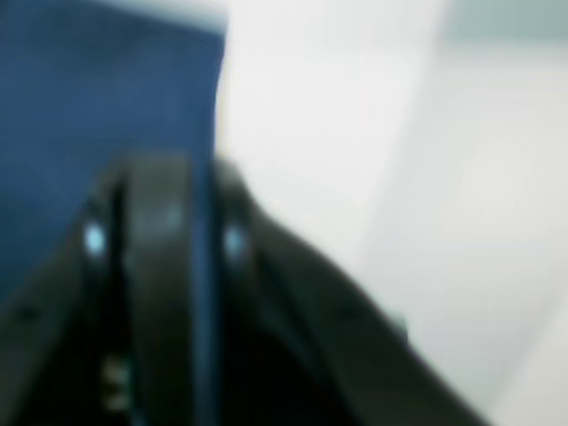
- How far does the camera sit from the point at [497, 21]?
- 302 mm.
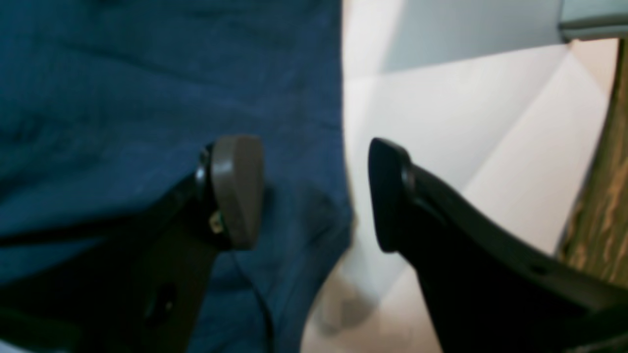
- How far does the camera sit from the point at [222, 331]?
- 193 mm.
